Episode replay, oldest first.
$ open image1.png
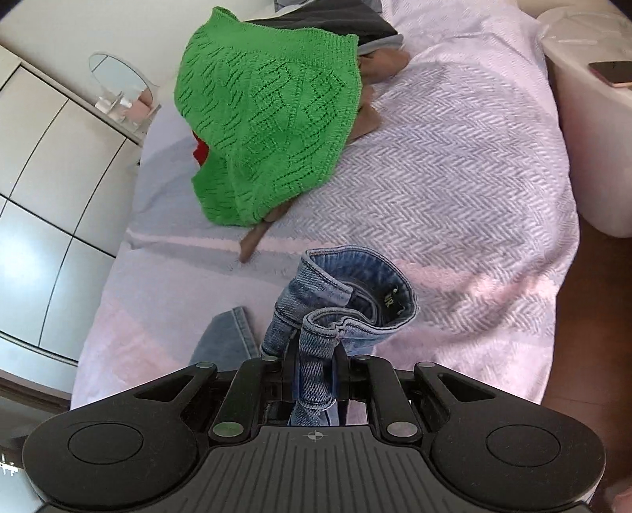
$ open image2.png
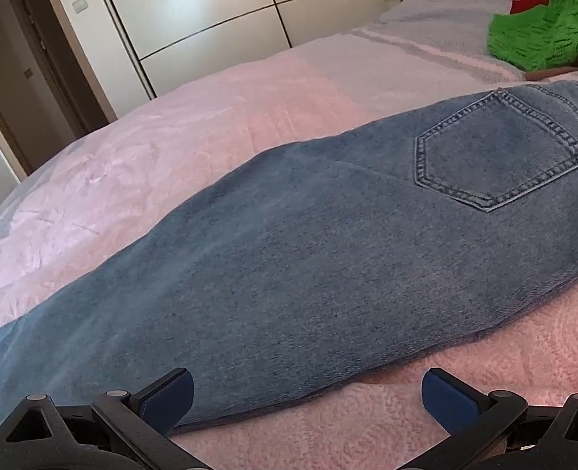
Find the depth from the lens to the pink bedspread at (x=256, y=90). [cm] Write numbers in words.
Eighty centimetres
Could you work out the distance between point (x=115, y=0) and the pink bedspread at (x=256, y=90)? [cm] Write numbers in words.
One hundred sixty-eight centimetres
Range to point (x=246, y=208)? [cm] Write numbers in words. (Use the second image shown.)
Thirty-two centimetres
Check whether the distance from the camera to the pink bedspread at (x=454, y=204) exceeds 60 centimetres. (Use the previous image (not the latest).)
No
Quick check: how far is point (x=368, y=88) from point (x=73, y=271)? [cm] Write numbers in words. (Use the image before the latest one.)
Two hundred eighteen centimetres
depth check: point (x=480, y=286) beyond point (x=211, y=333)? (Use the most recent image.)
No
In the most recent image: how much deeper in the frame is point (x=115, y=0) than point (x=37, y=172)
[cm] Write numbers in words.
Fifty-five centimetres
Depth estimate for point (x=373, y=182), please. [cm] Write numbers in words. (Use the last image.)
Twenty-eight centimetres
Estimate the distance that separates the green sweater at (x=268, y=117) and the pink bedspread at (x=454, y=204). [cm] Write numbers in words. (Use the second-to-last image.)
Twenty-three centimetres
